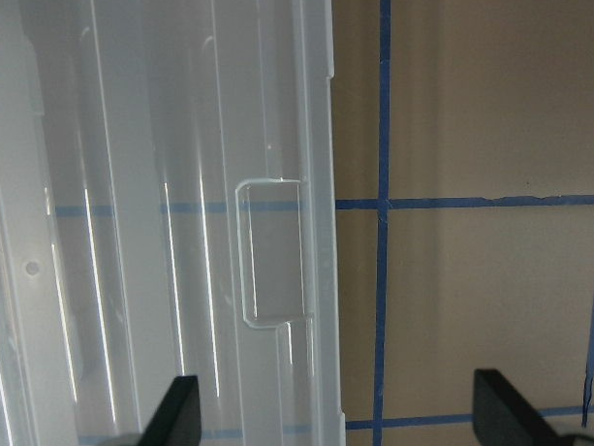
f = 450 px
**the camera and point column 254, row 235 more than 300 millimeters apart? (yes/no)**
Yes

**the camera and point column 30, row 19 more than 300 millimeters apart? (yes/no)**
Yes

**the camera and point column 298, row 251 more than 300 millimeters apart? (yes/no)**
Yes

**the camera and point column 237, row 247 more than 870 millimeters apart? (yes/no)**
No

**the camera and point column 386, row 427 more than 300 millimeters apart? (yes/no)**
Yes

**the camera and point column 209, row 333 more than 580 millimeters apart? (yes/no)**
No

